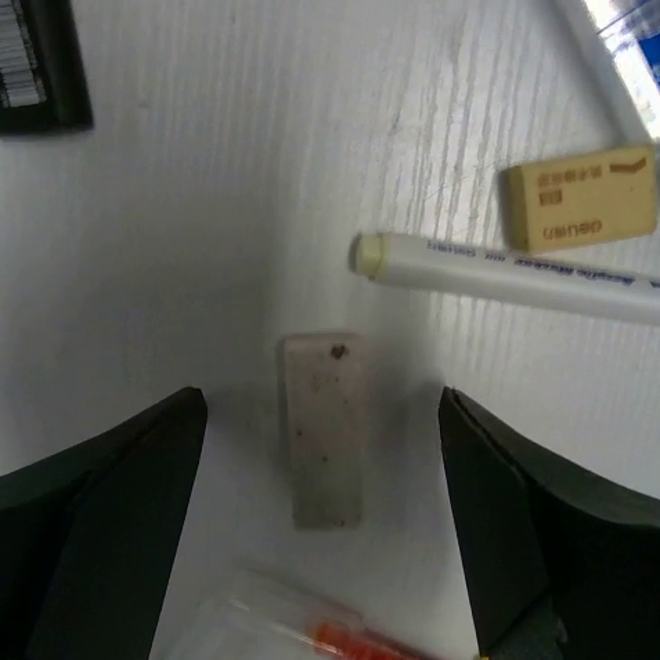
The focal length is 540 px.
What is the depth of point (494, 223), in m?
0.14
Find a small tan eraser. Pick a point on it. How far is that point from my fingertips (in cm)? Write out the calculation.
Where the fingertips would meet: pixel (320, 400), depth ≈ 14.9 cm
Small tan eraser: pixel (590, 199), depth ≈ 13.1 cm
Ahead = object depth − fingertip depth = 13.1 − 14.9 = -1.8 cm
Right of the fingertips ≈ 6.6 cm
Down from the fingertips ≈ -5.1 cm
Total distance = √(ahead² + right² + down²) = √((-1.8)² + 6.6² + (-5.1)²) = 8.5 cm
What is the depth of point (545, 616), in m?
0.07
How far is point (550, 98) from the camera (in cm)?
13.6
